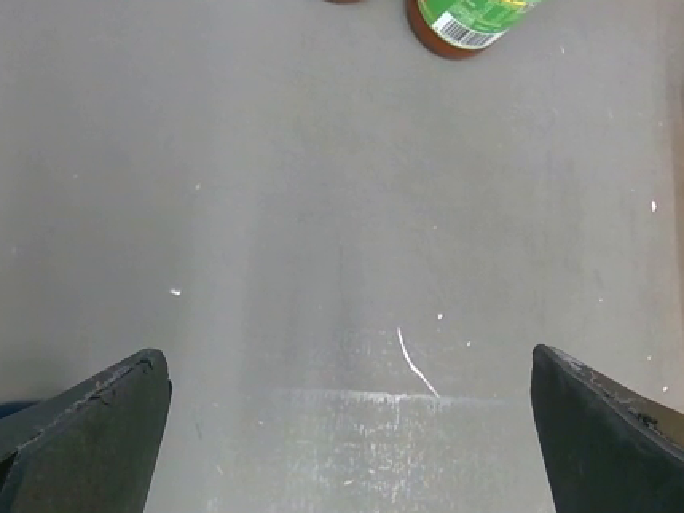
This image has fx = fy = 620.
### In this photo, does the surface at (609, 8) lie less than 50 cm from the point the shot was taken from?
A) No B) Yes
B

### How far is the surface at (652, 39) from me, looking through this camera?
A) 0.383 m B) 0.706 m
A

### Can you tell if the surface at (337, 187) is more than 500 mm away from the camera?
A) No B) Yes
A

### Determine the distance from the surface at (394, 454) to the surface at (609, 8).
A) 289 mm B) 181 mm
A

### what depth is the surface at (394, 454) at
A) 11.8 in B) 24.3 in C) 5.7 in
A

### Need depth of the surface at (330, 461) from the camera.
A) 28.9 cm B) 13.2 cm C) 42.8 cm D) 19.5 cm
A

